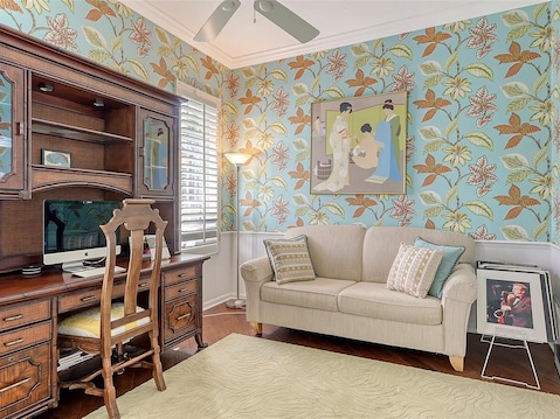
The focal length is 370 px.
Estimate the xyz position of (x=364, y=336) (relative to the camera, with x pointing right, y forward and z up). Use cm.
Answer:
(69, 294, -104)

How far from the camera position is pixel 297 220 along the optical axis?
418cm

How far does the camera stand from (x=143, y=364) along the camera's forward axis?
7.89 ft

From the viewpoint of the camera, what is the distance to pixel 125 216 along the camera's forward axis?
2.11m

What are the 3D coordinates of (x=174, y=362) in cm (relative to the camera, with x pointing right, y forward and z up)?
(-81, 285, -118)

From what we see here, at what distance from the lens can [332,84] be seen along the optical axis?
399cm

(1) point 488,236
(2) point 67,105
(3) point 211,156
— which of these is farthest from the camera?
(3) point 211,156

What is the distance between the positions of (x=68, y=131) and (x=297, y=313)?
2.30m

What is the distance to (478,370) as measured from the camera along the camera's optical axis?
104 inches

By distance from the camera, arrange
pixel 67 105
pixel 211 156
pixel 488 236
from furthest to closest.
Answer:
1. pixel 211 156
2. pixel 488 236
3. pixel 67 105

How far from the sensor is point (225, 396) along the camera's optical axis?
232 centimetres

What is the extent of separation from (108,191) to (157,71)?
1.31m

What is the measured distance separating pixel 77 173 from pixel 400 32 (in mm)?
3191

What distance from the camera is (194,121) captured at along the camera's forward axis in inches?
155

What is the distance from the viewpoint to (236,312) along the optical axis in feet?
13.3

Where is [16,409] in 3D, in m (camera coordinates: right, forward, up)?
(-1.33, 1.90, -1.01)

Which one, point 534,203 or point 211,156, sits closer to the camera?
point 534,203

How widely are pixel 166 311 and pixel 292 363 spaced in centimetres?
104

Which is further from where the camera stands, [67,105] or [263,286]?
[263,286]

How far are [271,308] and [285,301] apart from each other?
0.17 metres

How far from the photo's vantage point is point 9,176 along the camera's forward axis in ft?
7.00

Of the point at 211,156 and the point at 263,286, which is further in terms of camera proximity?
the point at 211,156

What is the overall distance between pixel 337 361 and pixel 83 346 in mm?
1747
